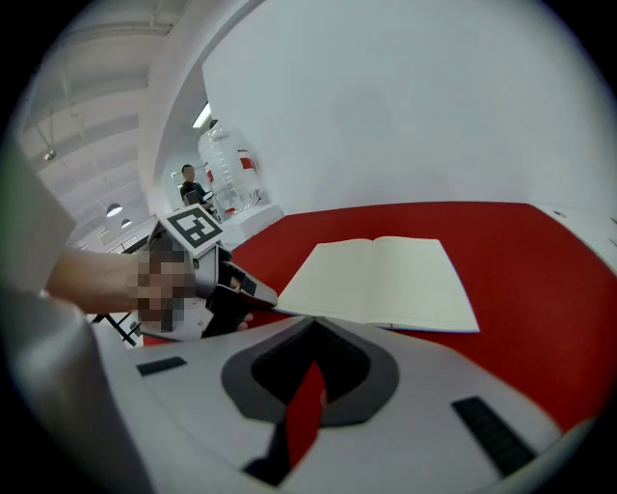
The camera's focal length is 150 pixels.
Please compare pixel <429, 264> and pixel <232, 268> and say which is nearer to the camera. Format: JSON
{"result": "pixel <232, 268>"}
In terms of distance to the camera, which is greater: pixel <179, 247> or pixel <403, 193>? Format: JSON
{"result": "pixel <403, 193>"}
Estimate depth: pixel <322, 326>. Answer in inches. Format: JSON
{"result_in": 3.6}
I need to know which of pixel <331, 130> and pixel <314, 276> is farther from the camera. Format: JSON
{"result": "pixel <331, 130>"}
distance from pixel <314, 276> to pixel <179, 247> (inches)? Format: JSON
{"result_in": 8.7}
